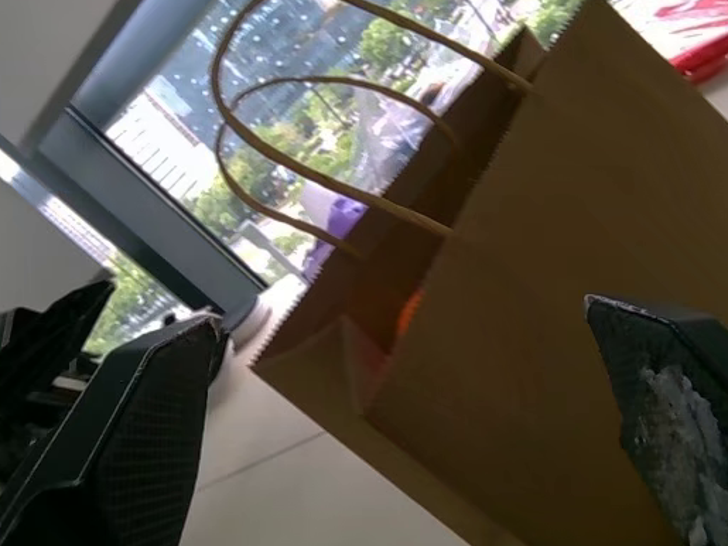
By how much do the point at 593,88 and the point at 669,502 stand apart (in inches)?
6.78

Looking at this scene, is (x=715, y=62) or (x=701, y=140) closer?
(x=701, y=140)

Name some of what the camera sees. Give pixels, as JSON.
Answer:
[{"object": "bag", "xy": [546, 293]}]

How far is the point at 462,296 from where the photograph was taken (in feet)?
0.529

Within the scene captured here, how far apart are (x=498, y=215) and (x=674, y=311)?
98 mm

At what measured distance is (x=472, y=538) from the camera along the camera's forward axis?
20.1 cm

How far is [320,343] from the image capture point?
0.573 ft

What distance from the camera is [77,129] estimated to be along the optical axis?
1.048 meters

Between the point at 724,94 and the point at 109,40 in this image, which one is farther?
the point at 109,40

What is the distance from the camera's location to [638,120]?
216 mm

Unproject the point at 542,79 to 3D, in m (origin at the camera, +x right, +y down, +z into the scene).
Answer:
(0.064, -0.070, 0.202)

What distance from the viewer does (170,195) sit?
1149 millimetres

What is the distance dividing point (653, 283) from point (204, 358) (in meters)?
0.168

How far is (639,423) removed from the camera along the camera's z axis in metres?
0.086

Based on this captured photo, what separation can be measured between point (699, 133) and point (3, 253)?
1193 millimetres

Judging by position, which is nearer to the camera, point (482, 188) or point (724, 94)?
point (482, 188)

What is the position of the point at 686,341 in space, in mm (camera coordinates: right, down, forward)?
(42, 9, 73)

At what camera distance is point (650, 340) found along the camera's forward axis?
0.081 m
